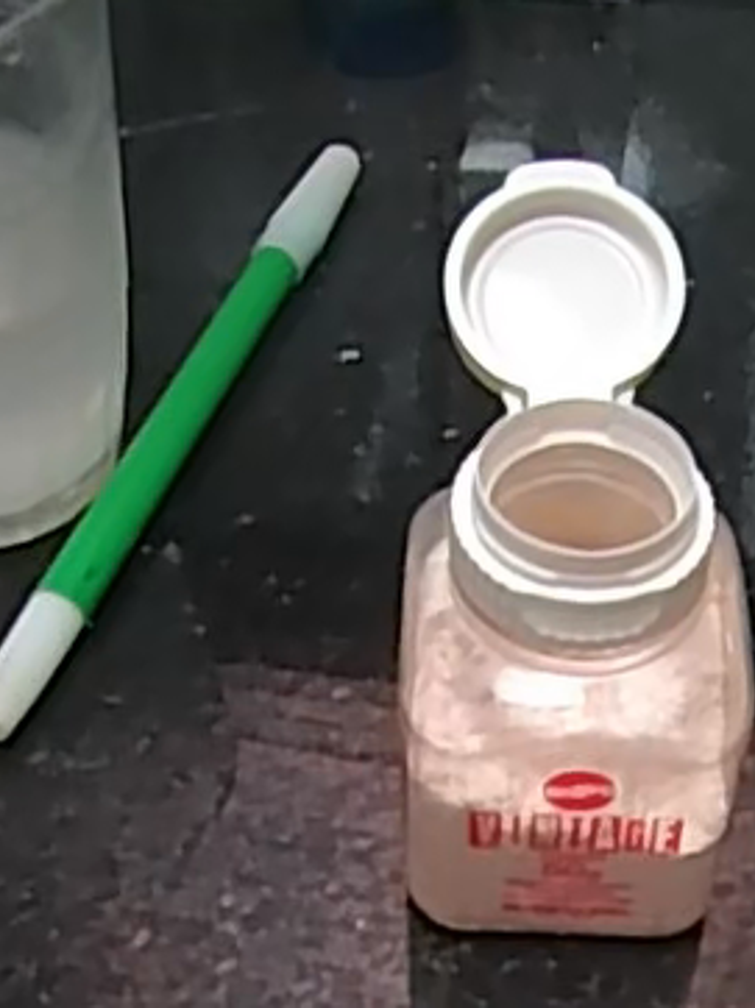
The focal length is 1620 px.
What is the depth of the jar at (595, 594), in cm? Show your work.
Opposite edges: (575, 159), (575, 933)
Actual span ~ 9.9 cm
Span in the image = 933 - 159 = 774 px
Depth = focal length * actual span / span in the image = 1620 * 9.9 / 774 = 20.7 cm
